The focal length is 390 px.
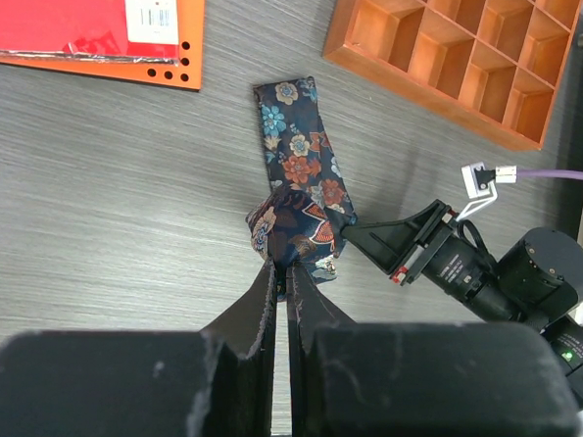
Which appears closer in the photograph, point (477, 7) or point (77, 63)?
point (77, 63)

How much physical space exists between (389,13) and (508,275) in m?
0.334

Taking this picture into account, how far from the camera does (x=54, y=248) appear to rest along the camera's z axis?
0.359m

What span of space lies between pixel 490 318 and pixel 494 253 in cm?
24.6

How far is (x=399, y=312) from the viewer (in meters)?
0.535

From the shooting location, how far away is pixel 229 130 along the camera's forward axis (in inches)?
16.22

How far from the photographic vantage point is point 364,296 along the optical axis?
50.8cm

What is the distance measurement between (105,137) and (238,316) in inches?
13.28

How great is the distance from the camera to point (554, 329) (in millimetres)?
363

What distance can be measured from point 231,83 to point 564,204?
0.603 metres

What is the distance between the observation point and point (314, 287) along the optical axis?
112mm

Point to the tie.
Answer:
(299,164)

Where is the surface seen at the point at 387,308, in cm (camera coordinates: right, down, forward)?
(13.2, 12.3, 52.6)

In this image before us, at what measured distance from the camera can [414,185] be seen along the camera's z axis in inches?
20.48

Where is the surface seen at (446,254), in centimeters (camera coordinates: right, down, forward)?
(16.2, 3.8, 40.1)

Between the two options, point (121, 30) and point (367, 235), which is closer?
point (121, 30)

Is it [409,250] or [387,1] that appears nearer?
[409,250]

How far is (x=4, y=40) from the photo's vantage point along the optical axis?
306mm
